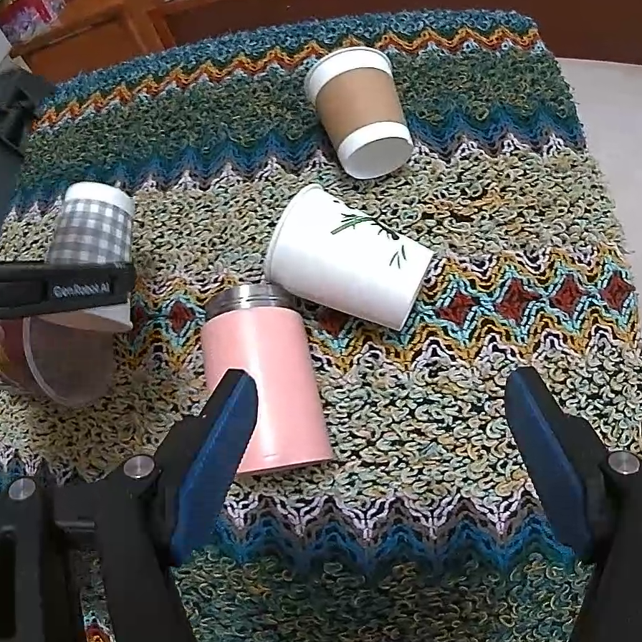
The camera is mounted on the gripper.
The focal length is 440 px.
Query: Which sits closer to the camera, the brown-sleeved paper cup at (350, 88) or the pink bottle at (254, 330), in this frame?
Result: the pink bottle
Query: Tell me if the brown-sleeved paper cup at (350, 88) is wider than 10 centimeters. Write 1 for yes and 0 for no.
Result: 0
